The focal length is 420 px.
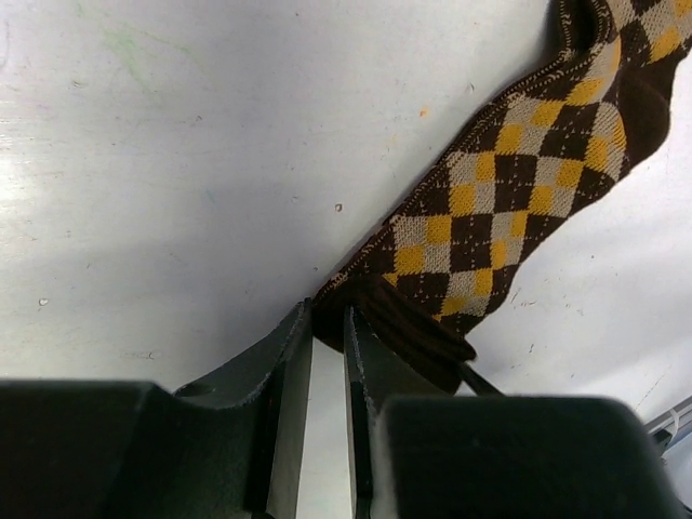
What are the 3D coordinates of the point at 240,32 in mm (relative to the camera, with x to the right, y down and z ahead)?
(-27, -59, 107)

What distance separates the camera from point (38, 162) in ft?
0.320

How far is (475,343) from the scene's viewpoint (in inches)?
8.67

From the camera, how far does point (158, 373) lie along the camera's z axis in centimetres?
13.6

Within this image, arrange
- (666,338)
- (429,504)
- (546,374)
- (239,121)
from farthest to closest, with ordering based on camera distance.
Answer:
1. (666,338)
2. (546,374)
3. (239,121)
4. (429,504)

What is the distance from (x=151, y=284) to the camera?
12.3 centimetres

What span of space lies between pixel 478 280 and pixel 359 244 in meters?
0.057

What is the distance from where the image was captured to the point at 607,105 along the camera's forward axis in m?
0.171

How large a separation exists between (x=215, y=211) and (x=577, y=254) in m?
0.202

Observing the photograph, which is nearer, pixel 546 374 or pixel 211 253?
pixel 211 253

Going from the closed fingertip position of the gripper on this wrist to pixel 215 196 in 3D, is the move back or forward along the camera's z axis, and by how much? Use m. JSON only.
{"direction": "back", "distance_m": 0.028}

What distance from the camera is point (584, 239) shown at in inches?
9.13

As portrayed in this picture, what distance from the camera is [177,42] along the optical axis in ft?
0.333

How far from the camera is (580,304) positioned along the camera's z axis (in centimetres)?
26.2

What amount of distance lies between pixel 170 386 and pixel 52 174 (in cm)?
7.5

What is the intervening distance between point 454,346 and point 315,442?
76 mm

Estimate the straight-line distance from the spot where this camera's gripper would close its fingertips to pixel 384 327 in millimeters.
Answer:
25

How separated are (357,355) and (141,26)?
0.297ft

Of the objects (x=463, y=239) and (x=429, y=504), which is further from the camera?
(x=463, y=239)

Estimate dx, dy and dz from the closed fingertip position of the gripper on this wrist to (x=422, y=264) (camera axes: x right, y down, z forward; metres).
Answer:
(0.036, -0.017, 0.013)

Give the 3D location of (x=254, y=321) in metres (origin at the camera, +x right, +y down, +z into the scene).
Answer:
(-0.031, 0.021, 0.146)

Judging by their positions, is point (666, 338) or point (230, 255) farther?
point (666, 338)

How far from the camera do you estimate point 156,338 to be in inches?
5.14

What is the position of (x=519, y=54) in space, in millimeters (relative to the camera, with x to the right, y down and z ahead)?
(65, -77, 156)

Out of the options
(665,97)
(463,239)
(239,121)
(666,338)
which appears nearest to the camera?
(239,121)

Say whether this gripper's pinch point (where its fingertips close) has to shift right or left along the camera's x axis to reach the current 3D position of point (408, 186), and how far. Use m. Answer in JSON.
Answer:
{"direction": "right", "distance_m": 0.029}
